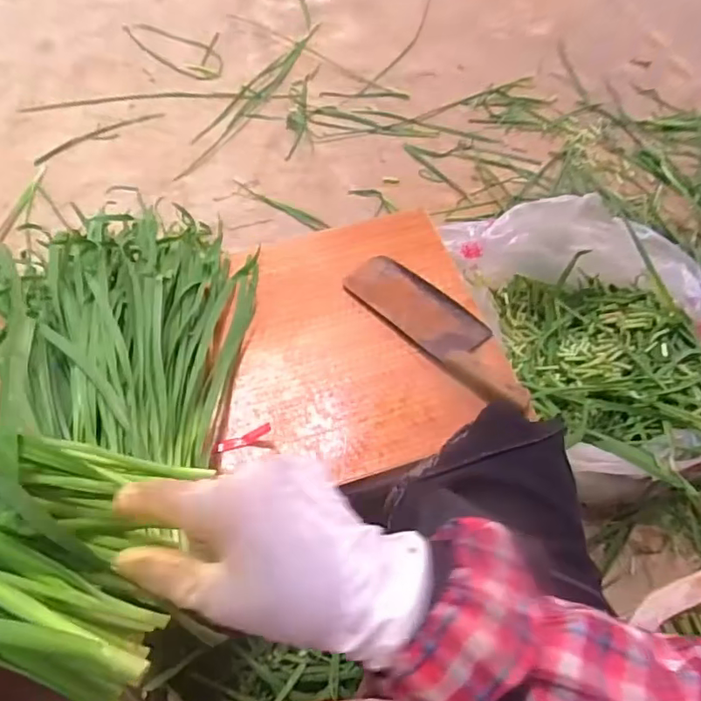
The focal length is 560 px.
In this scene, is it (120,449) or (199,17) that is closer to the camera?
(120,449)

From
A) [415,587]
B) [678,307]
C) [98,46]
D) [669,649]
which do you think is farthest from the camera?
[98,46]

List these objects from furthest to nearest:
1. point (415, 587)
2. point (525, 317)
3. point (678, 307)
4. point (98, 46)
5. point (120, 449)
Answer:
1. point (98, 46)
2. point (525, 317)
3. point (678, 307)
4. point (120, 449)
5. point (415, 587)

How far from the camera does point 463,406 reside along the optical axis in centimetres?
65.0

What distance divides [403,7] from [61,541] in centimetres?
175.6

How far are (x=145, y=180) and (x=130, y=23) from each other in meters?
0.551

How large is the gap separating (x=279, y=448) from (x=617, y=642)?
43.1 cm

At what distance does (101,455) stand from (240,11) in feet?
5.275

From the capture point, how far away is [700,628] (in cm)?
73.3

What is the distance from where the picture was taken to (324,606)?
0.232m

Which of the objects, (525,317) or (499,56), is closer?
(525,317)

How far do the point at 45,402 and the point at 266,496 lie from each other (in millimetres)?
456

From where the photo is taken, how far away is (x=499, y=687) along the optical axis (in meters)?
0.223

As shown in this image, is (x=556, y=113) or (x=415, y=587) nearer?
(x=415, y=587)

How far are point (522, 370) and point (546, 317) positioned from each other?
0.124m

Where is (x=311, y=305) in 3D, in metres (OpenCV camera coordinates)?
(-0.051, -0.056, 0.732)

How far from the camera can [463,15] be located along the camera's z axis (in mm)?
1679

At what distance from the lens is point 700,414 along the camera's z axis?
839 mm

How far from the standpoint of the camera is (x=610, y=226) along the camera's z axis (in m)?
0.953

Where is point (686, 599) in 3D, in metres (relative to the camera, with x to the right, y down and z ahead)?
(0.314, 0.233, 0.515)

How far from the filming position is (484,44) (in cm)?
160.2

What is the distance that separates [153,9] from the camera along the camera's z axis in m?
1.554

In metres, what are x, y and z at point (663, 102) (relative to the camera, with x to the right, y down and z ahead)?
(0.774, -0.611, 1.460)
